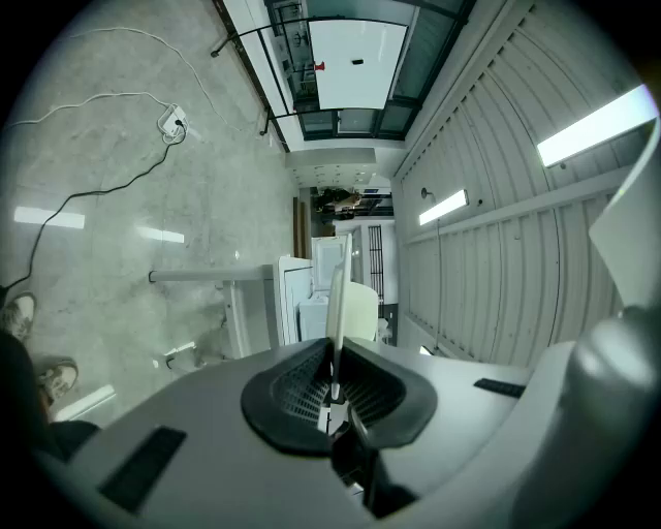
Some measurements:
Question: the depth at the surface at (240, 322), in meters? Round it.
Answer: 0.52

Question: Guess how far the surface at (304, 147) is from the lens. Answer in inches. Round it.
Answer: 111

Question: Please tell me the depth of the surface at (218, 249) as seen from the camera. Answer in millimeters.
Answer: 1120

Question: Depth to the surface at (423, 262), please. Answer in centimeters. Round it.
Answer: 312

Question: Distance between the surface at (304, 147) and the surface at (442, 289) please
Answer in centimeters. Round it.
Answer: 393

